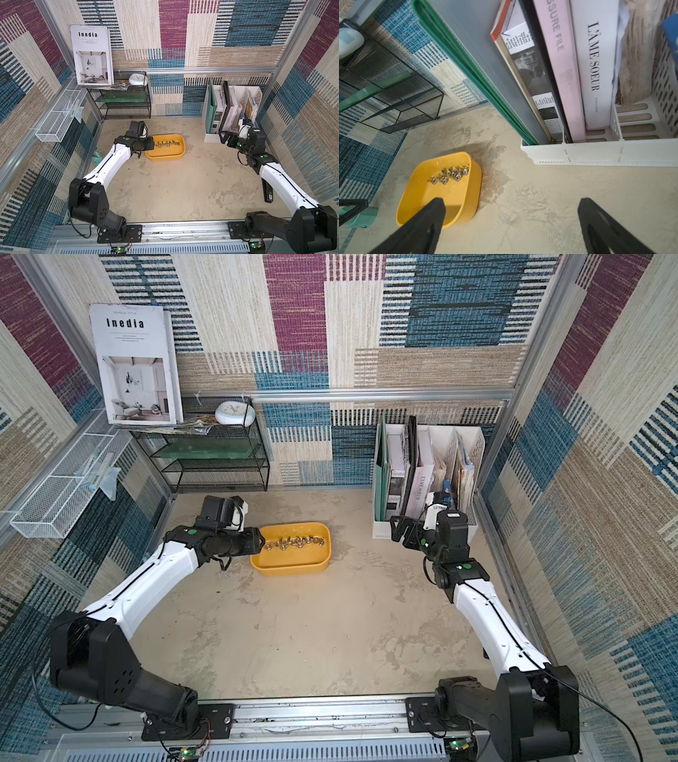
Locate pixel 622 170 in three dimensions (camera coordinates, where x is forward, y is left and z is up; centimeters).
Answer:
(26.1, -21.1, -7.5)

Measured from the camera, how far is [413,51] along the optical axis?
18.68 inches

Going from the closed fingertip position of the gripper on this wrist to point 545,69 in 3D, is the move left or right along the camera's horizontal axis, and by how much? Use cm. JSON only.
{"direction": "right", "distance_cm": 3.4}

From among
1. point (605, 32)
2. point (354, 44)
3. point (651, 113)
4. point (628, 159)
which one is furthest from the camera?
point (354, 44)

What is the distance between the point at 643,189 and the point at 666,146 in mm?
89

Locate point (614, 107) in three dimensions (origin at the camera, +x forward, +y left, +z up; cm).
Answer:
(23.2, -17.4, 3.0)

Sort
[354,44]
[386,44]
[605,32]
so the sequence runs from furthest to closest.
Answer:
[386,44]
[354,44]
[605,32]

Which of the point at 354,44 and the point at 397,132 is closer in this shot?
the point at 354,44

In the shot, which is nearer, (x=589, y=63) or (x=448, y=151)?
(x=589, y=63)

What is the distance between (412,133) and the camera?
0.766 metres

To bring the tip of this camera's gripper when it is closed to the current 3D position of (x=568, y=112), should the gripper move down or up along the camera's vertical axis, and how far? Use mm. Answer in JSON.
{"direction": "up", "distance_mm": 68}

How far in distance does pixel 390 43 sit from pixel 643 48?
25.37 inches

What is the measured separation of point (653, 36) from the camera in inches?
7.88

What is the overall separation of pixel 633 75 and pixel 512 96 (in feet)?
0.730

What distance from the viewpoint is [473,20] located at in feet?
0.480

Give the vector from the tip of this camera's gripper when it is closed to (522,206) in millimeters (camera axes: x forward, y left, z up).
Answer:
(219, -29, -113)

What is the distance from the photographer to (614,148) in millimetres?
218

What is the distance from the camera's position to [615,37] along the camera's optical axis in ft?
0.529

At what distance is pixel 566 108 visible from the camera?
184 millimetres

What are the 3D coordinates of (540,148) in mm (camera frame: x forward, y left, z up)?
(268, -61, -37)

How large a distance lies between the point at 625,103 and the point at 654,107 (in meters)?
0.047

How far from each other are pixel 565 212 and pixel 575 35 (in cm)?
27.6

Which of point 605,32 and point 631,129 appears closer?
point 605,32

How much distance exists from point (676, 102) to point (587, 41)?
0.570ft

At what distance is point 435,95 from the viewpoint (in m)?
0.617

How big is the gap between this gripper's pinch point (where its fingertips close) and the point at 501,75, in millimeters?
145

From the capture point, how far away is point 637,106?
0.295 m
